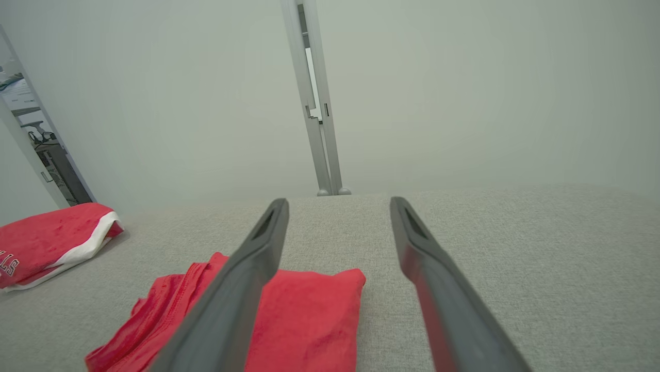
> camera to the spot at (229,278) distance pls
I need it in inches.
2.8 in or so.
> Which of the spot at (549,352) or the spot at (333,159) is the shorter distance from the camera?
The spot at (549,352), it seems.
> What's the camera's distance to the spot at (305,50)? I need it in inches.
About 26.1 in.
